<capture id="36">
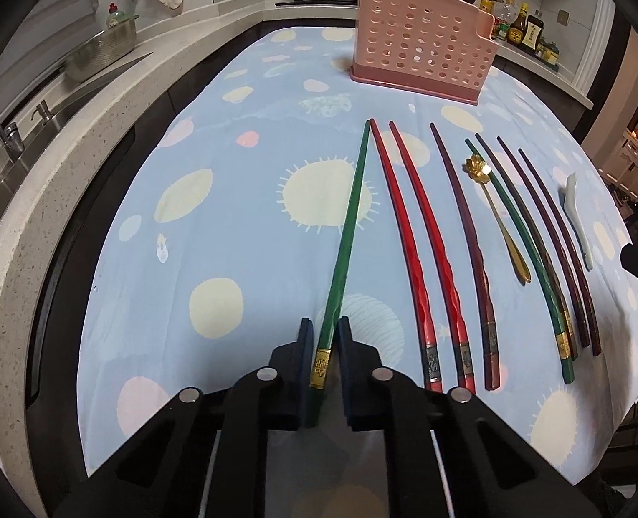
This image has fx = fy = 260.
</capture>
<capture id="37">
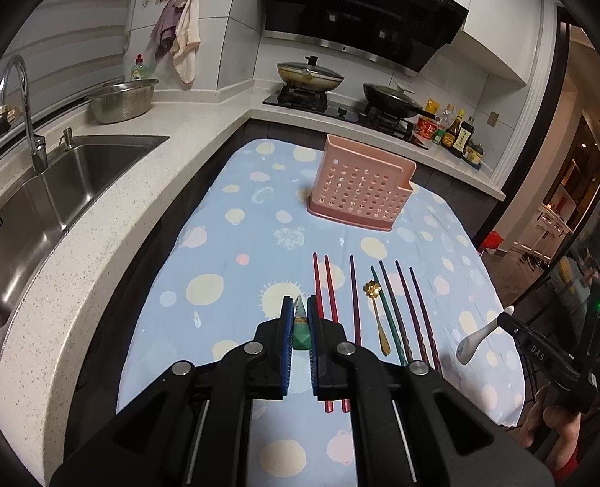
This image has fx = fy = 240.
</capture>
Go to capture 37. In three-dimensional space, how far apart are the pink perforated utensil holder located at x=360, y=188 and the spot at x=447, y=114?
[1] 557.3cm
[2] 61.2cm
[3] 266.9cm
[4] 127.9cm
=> [4] 127.9cm
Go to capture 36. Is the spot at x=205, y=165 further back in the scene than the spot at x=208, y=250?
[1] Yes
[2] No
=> [1] Yes
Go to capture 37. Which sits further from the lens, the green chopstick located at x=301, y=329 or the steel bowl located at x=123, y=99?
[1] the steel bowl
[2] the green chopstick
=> [1] the steel bowl
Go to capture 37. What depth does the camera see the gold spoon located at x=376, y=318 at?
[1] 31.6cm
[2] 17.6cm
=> [1] 31.6cm
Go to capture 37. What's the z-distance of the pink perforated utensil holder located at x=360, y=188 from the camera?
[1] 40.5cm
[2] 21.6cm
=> [1] 40.5cm
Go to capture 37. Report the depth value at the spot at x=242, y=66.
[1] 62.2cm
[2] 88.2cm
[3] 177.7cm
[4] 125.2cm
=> [2] 88.2cm
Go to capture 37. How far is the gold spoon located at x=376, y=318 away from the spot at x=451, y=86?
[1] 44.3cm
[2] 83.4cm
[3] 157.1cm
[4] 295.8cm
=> [3] 157.1cm
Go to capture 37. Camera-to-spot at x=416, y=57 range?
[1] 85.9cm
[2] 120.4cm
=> [1] 85.9cm
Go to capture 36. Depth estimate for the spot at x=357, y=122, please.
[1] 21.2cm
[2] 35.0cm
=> [1] 21.2cm
